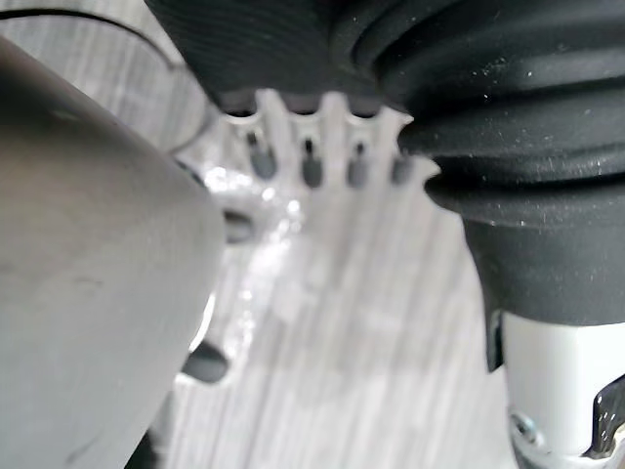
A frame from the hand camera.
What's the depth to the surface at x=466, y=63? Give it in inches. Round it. I'd say 2 inches.
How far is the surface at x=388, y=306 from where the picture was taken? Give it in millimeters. Around 654 millimeters.
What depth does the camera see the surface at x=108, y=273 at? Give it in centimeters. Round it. I'd say 11 centimeters.
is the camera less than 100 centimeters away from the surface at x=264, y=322 Yes.
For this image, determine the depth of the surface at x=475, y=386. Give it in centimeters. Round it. Its depth is about 73 centimeters.
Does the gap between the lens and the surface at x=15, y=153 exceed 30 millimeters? Yes.
